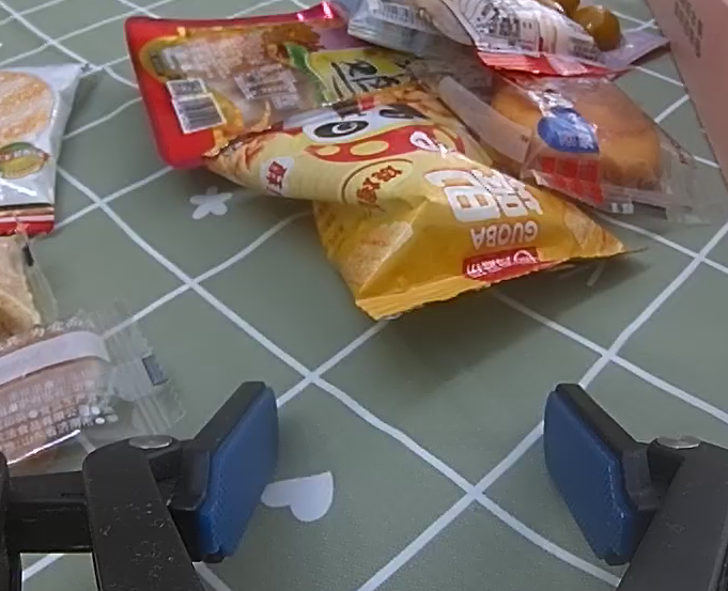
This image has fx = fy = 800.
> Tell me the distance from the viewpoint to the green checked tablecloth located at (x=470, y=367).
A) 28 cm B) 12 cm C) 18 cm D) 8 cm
C
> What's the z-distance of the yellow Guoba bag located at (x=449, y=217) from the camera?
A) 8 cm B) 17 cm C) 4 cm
B
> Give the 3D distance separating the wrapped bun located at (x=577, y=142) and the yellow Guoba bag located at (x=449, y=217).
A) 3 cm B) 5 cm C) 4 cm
B
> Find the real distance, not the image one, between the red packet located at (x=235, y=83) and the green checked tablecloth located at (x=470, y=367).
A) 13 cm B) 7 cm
A
